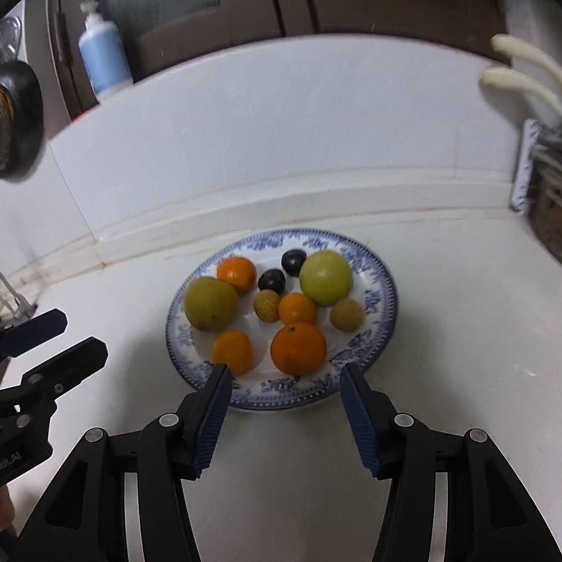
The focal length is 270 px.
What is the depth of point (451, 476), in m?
0.058
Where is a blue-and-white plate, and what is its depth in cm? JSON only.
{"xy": [263, 387], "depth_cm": 18.3}
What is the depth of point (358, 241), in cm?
30.2
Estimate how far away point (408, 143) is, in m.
0.279
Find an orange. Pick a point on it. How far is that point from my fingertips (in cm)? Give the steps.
Where the fingertips would meet: pixel (288, 370), depth: about 12.9 cm
Orange: pixel (297, 348), depth: about 17.7 cm
Ahead = object depth - fingertip depth = 17.7 - 12.9 = 4.8 cm
Right of the fingertips: about 0.6 cm
Down from the fingertips: about -0.2 cm
Total distance = sqrt(ahead^2 + right^2 + down^2) = sqrt(4.8^2 + 0.6^2 + (-0.2)^2) = 4.8 cm
